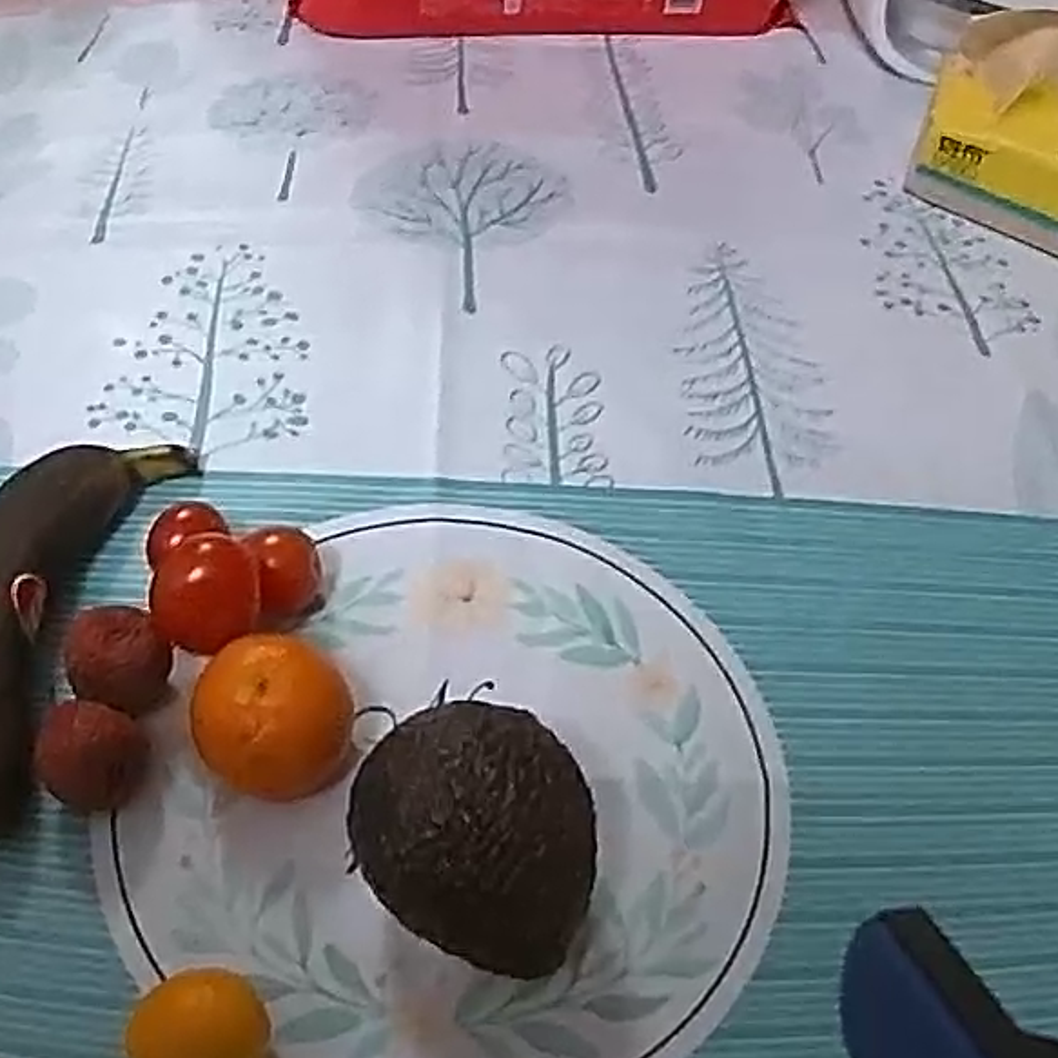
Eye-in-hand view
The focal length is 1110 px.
(1) Sweeping a sheet leftward across the whole view, which ends up covered last: the avocado at (472, 828) or the yellow tissue pack at (1048, 107)?
Solution: the avocado
(2) If sunlight bounced off a mirror at the avocado at (472, 828) and landed on the yellow tissue pack at (1048, 107), which way in the frame would the reflected light travel, left or right?
Solution: right
(3) If this photo were flipped upside down, would the avocado at (472, 828) appear above the yellow tissue pack at (1048, 107)?
Solution: yes
